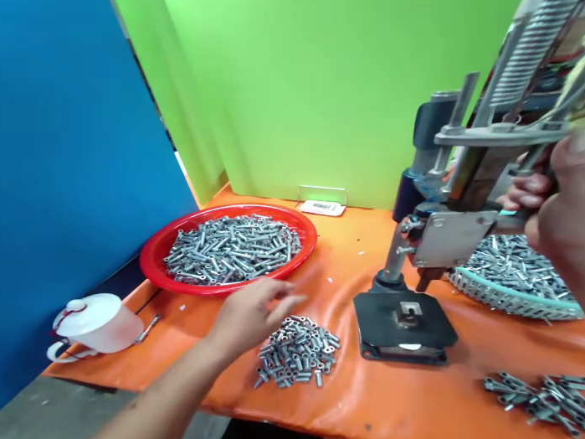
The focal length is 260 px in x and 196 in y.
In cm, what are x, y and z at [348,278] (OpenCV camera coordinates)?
(11.3, 15.6, 50.9)

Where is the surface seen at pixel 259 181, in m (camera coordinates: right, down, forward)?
(-0.104, -0.152, 0.824)

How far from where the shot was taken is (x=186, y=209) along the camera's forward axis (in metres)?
0.61

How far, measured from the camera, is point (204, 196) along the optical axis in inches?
34.03

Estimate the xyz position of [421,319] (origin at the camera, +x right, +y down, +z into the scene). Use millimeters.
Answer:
(195, 201, 377)

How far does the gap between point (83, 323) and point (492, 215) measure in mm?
533

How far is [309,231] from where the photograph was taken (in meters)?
0.51

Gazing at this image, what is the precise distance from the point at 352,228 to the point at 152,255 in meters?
0.46

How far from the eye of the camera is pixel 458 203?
22.2 centimetres

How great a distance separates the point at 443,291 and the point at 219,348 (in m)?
0.41

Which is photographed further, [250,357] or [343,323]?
[343,323]

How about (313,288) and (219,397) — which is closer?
(219,397)

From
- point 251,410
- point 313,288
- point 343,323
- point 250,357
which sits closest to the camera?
point 251,410

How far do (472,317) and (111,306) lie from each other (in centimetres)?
56.9

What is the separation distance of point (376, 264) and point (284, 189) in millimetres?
419

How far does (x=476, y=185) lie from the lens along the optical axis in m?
0.21

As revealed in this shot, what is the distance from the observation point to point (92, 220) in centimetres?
44.1

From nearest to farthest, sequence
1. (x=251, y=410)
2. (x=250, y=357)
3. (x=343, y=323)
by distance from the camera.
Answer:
(x=251, y=410), (x=250, y=357), (x=343, y=323)

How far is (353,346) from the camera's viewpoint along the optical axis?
0.37 m

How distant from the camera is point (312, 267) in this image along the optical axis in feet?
1.79

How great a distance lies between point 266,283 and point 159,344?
26.8 centimetres

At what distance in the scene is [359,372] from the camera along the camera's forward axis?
1.095 feet

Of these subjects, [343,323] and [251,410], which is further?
[343,323]
